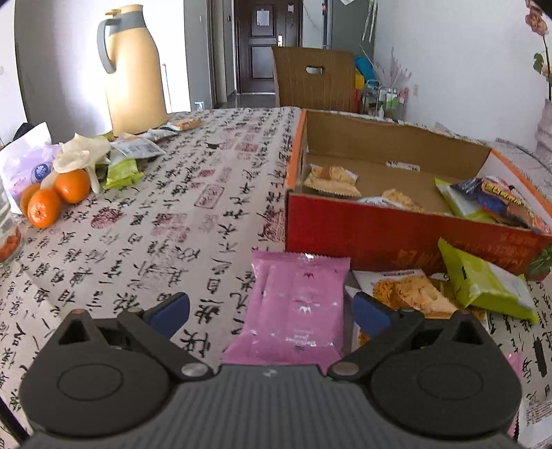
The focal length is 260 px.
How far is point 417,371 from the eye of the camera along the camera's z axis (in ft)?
0.168

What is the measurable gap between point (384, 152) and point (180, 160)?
307mm

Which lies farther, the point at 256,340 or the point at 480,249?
the point at 480,249

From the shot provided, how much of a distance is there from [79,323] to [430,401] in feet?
0.355

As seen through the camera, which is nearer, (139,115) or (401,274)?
(401,274)

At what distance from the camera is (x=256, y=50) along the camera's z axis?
3.678m

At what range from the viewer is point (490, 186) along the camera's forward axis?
0.204 m

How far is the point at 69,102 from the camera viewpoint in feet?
7.286

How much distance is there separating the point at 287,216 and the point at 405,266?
10.5 cm

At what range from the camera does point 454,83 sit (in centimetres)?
100.3

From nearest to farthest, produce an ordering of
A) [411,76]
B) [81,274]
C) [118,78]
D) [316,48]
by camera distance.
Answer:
[81,274] < [118,78] < [316,48] < [411,76]

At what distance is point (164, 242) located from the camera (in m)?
0.229

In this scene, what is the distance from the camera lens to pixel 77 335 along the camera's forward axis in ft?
0.221

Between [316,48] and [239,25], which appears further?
[239,25]

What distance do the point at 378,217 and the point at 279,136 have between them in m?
0.313

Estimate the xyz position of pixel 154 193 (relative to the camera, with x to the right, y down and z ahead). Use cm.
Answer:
(-14.5, -4.7, 29.6)

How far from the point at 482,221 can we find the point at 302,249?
14.3 centimetres

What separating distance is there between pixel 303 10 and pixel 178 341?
15.913ft

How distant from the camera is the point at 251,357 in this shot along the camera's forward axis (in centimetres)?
13.5

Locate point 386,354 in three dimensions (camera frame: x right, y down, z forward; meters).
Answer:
(0.033, 0.036, 0.063)

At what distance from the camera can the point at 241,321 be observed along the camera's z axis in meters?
0.170

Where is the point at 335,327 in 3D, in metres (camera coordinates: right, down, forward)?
(0.038, 0.057, 0.144)

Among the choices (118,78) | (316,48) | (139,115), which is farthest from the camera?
(316,48)
